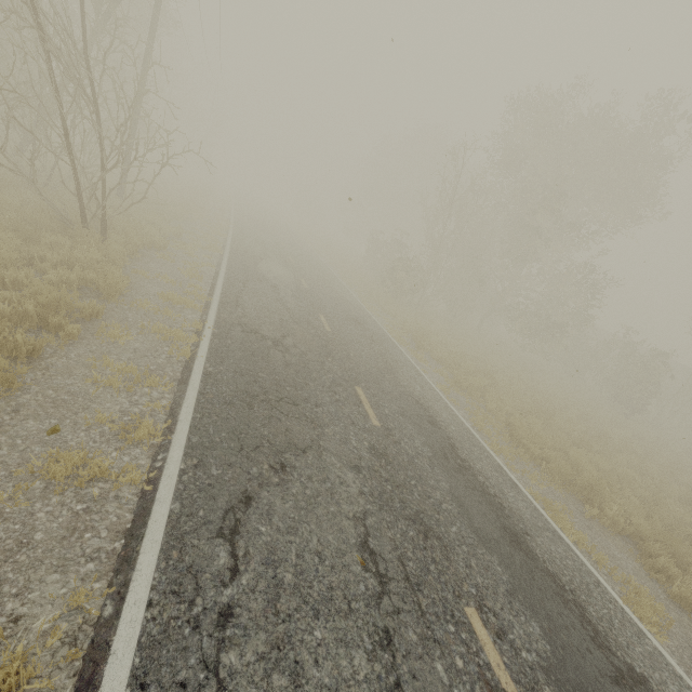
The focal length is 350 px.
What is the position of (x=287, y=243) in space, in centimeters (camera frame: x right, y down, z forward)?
(-447, -774, 2622)

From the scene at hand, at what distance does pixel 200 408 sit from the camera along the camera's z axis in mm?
5492

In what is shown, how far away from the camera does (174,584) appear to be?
317cm

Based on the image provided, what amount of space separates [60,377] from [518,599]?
7128 mm

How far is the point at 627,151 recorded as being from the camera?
2034cm

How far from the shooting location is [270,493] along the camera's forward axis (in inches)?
177

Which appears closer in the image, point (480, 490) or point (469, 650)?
point (469, 650)

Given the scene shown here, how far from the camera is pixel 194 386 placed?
5.93 meters

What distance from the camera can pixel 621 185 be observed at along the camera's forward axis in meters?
21.4

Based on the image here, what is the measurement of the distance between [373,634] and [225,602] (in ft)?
4.92

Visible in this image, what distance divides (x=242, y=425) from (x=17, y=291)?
184 inches

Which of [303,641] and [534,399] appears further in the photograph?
[534,399]

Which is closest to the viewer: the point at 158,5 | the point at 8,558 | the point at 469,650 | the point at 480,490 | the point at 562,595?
the point at 8,558

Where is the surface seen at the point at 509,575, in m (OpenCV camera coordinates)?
(2.37, 3.32, 5.00)

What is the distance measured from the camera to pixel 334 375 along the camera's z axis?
28.0ft

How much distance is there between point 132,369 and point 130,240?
275 inches

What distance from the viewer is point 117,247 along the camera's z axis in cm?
953

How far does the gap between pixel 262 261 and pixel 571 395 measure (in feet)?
64.0

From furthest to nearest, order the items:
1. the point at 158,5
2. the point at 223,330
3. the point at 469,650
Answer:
the point at 158,5 > the point at 223,330 > the point at 469,650

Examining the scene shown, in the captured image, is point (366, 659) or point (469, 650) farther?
point (469, 650)

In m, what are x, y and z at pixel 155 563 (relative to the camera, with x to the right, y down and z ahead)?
(-1.80, 2.06, 3.26)

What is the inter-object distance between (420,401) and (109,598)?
7803 millimetres

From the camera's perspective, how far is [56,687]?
2428 mm
